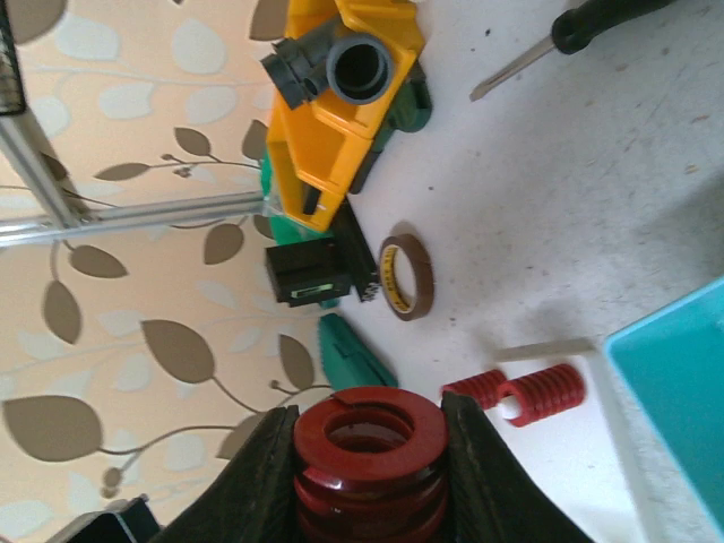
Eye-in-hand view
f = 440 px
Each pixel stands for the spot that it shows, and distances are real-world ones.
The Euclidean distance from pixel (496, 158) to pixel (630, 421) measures 0.209 metres.
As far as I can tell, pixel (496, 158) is 0.349 metres from the camera.
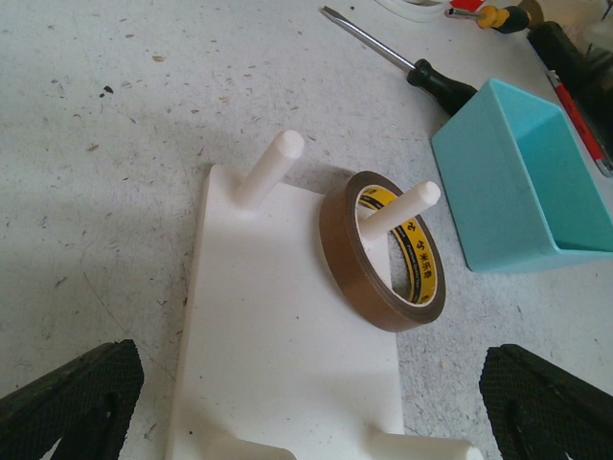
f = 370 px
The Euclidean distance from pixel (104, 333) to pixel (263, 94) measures 0.181 metres.
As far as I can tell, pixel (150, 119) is 0.209 metres from the camera.
